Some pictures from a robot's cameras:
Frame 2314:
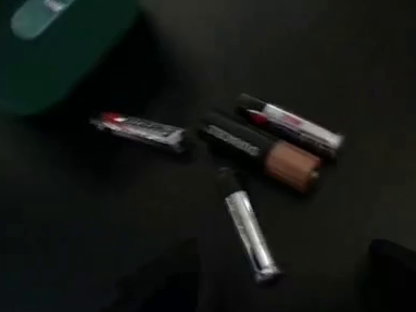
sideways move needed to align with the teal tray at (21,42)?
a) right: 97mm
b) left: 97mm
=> b
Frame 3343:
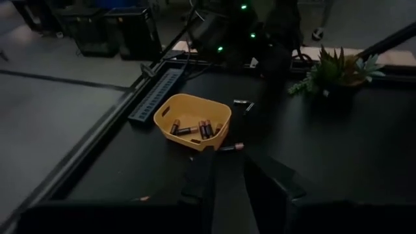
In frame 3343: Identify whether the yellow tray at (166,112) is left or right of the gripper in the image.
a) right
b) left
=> b
